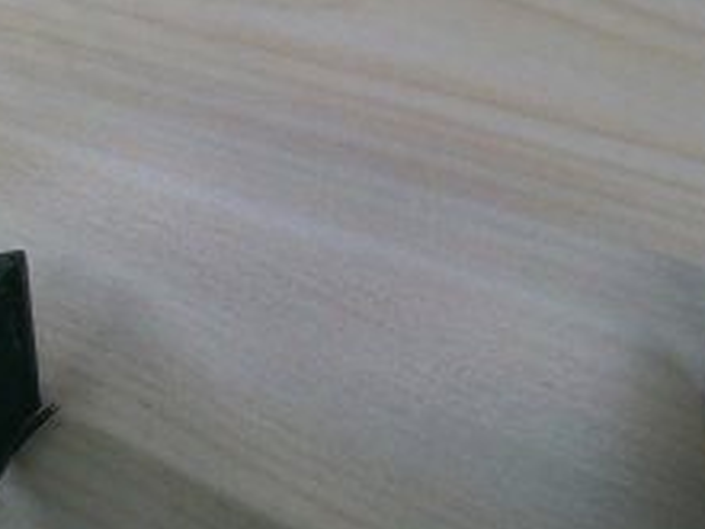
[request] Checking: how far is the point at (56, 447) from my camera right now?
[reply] 0.101 meters
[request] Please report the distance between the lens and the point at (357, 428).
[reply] 0.116 meters
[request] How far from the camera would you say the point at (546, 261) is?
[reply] 0.127 meters
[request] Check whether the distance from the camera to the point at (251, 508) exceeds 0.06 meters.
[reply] yes
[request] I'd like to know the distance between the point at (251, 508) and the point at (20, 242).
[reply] 0.066 meters
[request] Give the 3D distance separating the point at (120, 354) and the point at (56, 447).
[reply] 0.023 meters
